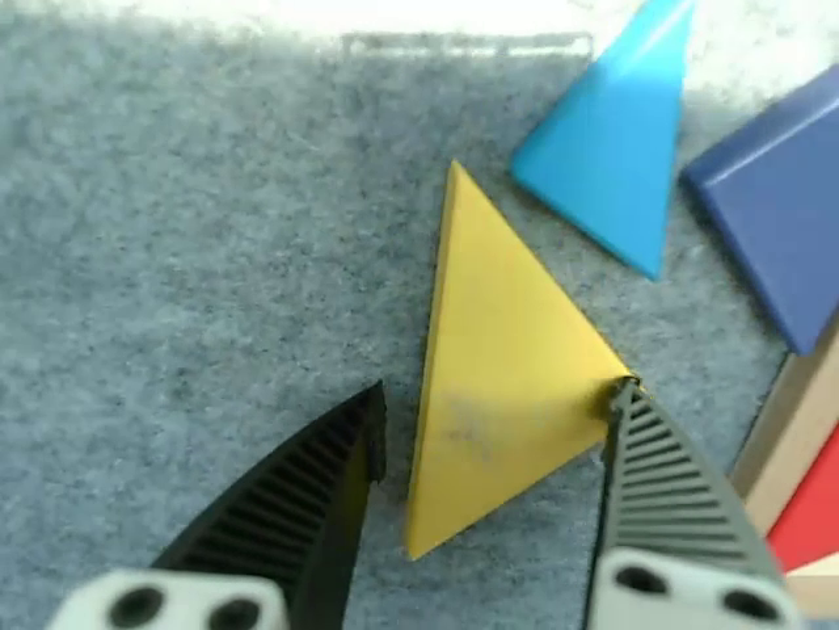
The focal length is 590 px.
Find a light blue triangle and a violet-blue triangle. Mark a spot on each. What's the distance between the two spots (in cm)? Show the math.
Light blue triangle: pixel (610, 146), depth ≈ 9.6 cm
Violet-blue triangle: pixel (774, 211), depth ≈ 10.2 cm
Offset across the image ≈ 3.2 cm
Depth offset = 10.2 - 9.6 = 0.6 cm
Total distance = √(offset across the image² + depth offset²) = √(3.2² + 0.6²) = 3.3 cm
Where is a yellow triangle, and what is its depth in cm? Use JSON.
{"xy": [505, 381], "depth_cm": 12.1}
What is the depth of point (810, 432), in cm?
12.8
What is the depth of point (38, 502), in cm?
16.2
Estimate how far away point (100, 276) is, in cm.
12.0
